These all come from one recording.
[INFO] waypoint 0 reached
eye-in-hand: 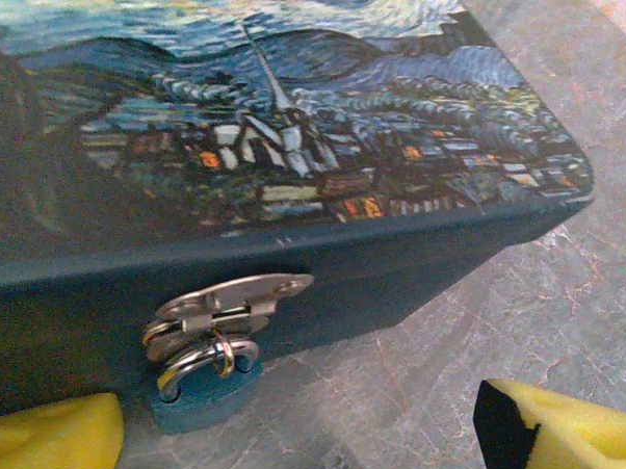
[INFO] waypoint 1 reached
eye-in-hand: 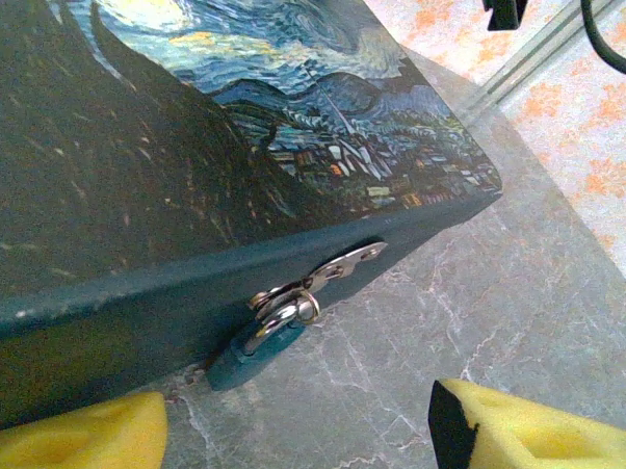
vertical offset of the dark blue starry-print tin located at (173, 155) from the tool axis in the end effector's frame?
Looks like 5.6 cm up.
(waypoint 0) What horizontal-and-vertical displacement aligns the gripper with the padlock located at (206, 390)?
Shift it 1.9 cm to the left and 0.9 cm up.
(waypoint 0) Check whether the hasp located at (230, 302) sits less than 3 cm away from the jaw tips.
Nope.
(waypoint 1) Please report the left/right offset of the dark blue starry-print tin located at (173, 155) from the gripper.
Something like 2.2 cm to the left.
